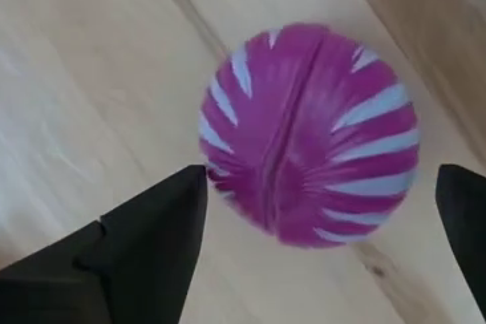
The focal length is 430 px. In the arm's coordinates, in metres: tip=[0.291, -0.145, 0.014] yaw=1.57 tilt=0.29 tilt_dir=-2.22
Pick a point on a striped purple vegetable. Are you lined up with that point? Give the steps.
Striped purple vegetable: at (311, 130)
Spot straight below the gripper: (326, 187)
Error right in the picture: about -0.001 m
Error up in the picture: about 0.019 m
Picture right, in the arm's axes = (cos(yaw), sin(yaw)) = (cos(1.57), sin(1.57)) = (0.001, 1.000)
Picture up, in the arm's axes = (-sin(yaw), cos(yaw)) = (-1.000, 0.001)
Move = error right * picture right + error up * picture up = -0.001 * (0.001, 1.000) + 0.019 * (-1.000, 0.001) = (-0.019, -0.001) m
Goal = tip + move = (0.291, -0.145) + (-0.019, -0.001) = (0.272, -0.146) m
Length of the move = sqrt((-0.019)^2 + (-0.001)^2) = 0.019 m
Lined up (within 0.02 m)? 0.019 < 0.02, so yes
